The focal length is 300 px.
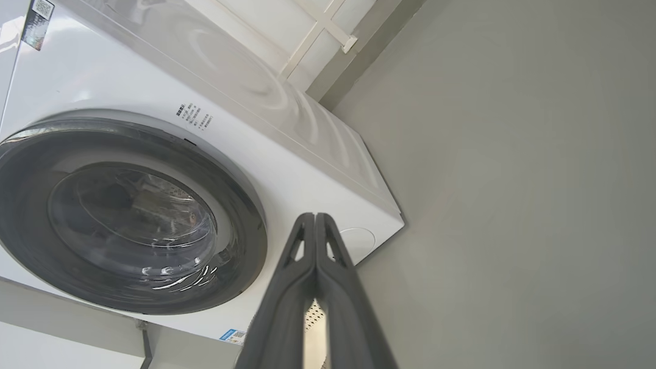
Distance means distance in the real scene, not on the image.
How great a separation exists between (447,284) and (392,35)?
93.5 cm

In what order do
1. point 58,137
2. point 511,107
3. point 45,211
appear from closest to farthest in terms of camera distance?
point 58,137
point 45,211
point 511,107

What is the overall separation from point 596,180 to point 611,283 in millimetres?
136

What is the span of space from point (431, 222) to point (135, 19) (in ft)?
1.986

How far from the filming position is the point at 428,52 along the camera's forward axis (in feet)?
2.900

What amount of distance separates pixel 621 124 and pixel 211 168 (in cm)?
56.7

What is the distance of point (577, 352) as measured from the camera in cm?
34.6

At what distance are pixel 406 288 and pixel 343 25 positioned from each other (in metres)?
1.024

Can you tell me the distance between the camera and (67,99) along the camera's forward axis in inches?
14.20

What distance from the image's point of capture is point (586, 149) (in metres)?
0.437

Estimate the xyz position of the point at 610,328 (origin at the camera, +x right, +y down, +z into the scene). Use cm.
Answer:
(30.5, 15.6, 33.4)

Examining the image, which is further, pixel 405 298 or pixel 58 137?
pixel 405 298

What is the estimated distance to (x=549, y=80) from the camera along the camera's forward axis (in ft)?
1.742

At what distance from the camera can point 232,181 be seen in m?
0.431

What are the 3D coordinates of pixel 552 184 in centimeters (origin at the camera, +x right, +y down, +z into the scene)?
(32.7, 0.0, 45.1)

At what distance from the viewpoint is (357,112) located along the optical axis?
1.051 meters

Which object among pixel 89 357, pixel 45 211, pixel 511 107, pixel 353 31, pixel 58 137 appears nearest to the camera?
pixel 58 137

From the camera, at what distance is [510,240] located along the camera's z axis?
46.2 cm

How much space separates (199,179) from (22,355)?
170.2 centimetres

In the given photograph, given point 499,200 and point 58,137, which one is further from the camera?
point 499,200

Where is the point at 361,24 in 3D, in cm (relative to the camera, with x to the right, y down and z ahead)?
(13.4, -63.2, 116.0)

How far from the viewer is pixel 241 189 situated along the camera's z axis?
0.443 metres
